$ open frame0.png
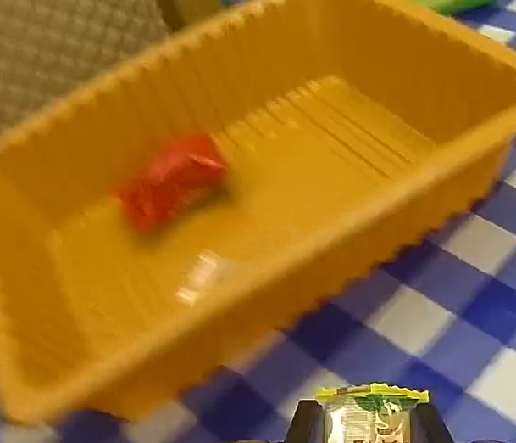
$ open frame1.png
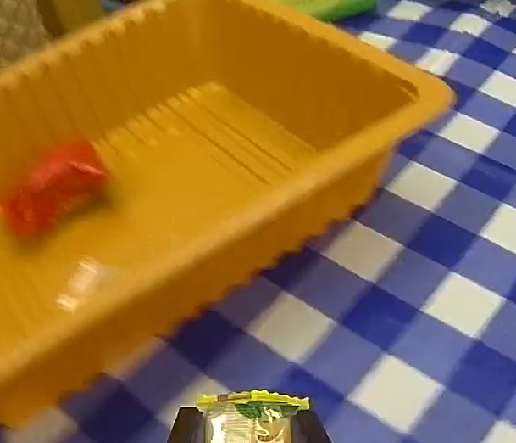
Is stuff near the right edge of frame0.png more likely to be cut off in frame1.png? no
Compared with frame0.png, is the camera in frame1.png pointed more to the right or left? right
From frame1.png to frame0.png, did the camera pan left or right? left
